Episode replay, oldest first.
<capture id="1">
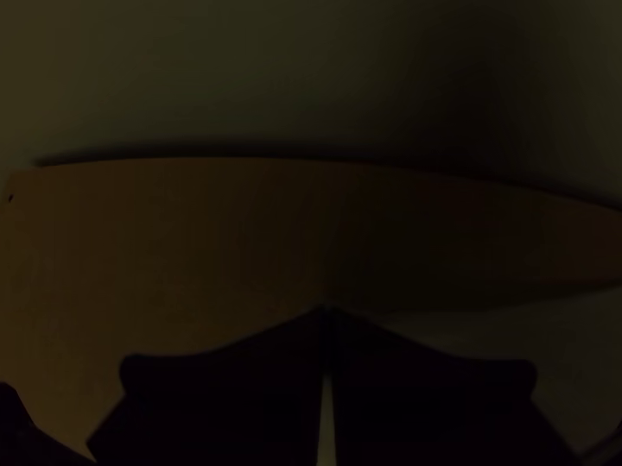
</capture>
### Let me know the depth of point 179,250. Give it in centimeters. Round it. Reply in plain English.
The distance from the camera to point 179,250 is 15 cm.

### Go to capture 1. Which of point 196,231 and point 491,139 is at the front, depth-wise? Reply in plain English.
Of the two, point 196,231 and point 491,139, the one nearest the camera is point 196,231.

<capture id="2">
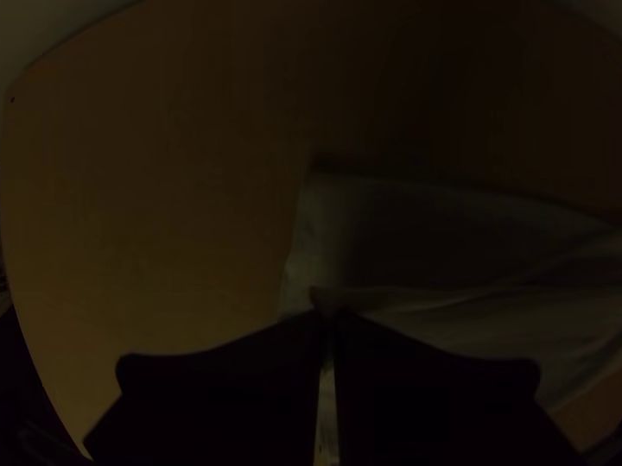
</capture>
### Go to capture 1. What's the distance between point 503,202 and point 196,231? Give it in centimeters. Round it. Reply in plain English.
The straight-line distance between point 503,202 and point 196,231 is 17 cm.

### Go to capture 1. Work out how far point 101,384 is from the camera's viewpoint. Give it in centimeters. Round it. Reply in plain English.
The depth of point 101,384 is 12 cm.

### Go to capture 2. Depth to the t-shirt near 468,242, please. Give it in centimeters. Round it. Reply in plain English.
The z-distance from the camera to the t-shirt near 468,242 is 16 cm.

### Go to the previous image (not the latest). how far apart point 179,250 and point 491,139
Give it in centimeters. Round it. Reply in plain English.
Measured point to point, point 179,250 and point 491,139 are 22 cm apart.

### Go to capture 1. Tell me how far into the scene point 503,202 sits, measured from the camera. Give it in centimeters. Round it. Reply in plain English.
The distance between the lens and point 503,202 is 14 cm.

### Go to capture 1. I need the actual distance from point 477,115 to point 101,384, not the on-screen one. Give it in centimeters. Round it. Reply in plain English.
The segment joining point 477,115 and point 101,384 has a length of 28 cm.

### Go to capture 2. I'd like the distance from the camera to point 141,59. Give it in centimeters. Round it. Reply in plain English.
Measured from the camera, point 141,59 is 17 cm away.

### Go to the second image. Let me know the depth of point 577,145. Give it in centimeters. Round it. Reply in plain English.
The estimated depth of point 577,145 from the camera is 17 cm.

